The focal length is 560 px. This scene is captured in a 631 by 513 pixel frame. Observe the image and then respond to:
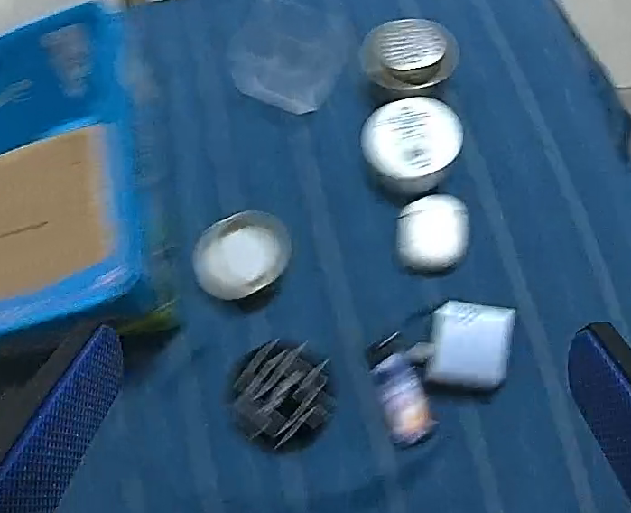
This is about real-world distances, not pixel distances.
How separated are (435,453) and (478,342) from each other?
0.318 feet

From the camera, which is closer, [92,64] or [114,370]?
[114,370]

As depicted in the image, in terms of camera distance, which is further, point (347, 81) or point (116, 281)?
point (347, 81)

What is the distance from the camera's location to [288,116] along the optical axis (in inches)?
20.42

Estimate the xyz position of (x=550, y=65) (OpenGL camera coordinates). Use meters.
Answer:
(0.236, 0.187, -0.502)

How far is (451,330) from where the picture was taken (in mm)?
424

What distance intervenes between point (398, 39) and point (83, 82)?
0.308 metres

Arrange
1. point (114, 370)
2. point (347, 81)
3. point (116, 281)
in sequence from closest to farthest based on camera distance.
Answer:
point (114, 370), point (116, 281), point (347, 81)

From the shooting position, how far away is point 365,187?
49.1 centimetres

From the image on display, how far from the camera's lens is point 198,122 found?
527mm

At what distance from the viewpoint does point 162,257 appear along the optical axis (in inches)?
18.32

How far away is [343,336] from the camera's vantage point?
45.9 cm

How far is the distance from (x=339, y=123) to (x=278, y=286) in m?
0.163

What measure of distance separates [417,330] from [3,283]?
40.4 cm

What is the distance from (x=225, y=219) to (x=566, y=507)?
0.376 meters

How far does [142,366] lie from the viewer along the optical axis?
468 mm

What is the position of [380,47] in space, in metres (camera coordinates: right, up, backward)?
(0.058, 0.187, -0.475)

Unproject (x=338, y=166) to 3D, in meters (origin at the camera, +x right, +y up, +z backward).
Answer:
(0.020, 0.081, -0.499)

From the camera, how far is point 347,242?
0.480m

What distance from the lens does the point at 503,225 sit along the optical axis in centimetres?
46.6

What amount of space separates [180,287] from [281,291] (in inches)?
3.50

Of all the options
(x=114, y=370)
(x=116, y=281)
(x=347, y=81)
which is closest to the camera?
(x=114, y=370)
